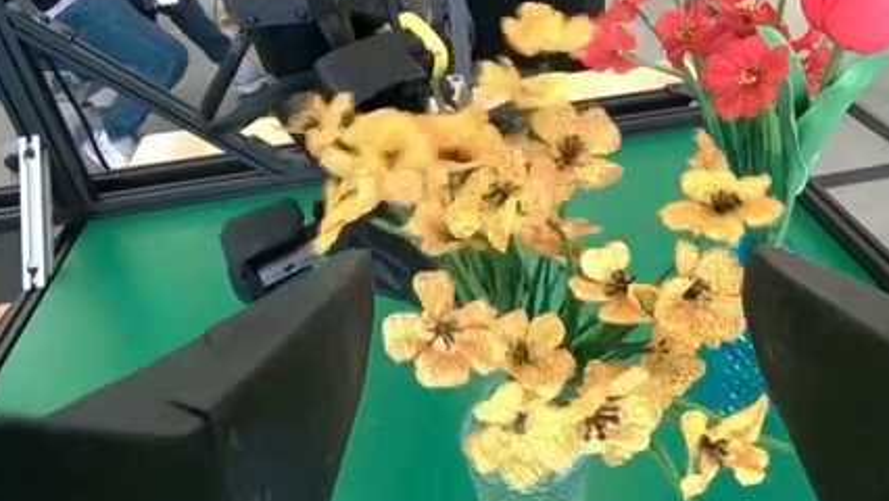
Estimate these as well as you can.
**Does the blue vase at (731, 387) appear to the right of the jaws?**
Yes

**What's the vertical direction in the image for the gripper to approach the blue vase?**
down

